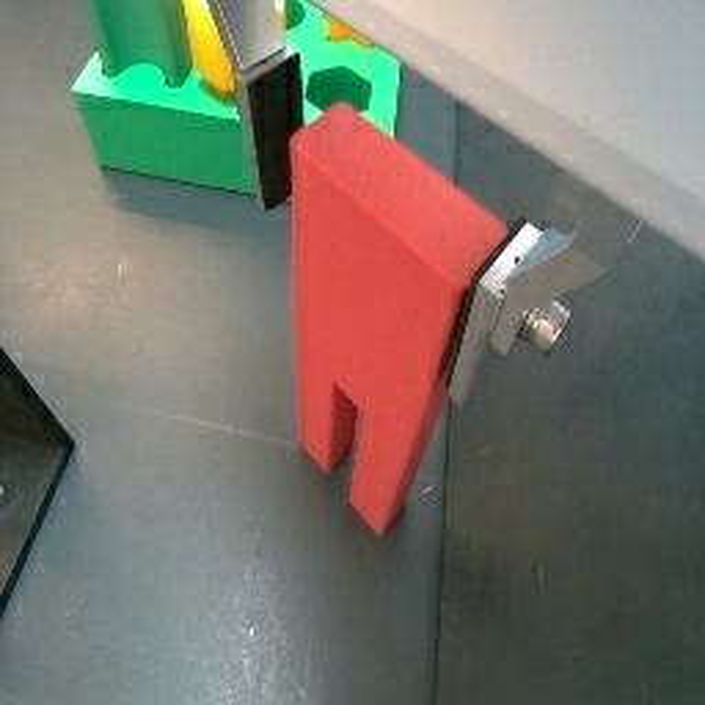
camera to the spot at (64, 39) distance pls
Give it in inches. 16.3 in.
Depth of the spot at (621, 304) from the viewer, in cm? 20.1 cm.
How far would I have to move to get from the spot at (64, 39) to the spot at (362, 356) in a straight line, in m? 0.446 m.
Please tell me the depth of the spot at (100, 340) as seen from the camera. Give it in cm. 27.0 cm.
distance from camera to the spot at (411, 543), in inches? 8.9 in.
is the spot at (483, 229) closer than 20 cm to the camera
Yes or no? Yes.
